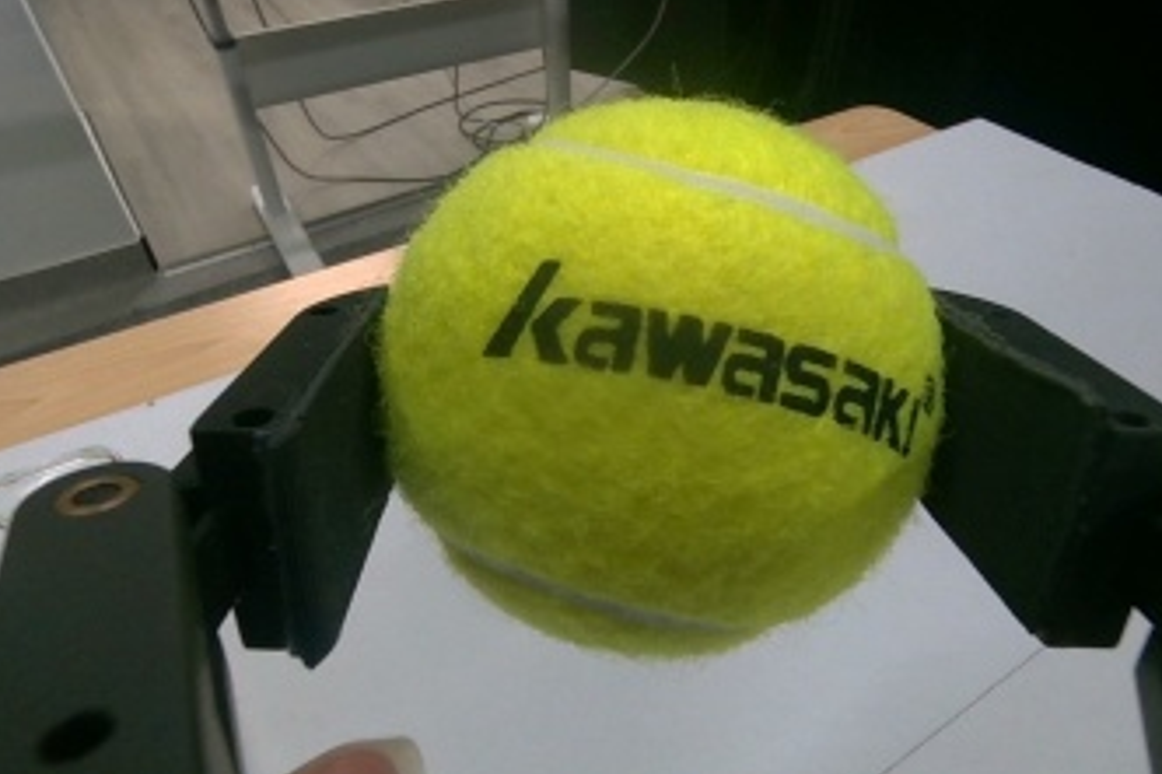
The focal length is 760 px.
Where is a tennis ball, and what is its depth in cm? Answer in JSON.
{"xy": [659, 337], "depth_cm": 6.1}
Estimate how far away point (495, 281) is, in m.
0.065
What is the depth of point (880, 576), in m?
0.284
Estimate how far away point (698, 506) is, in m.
0.063
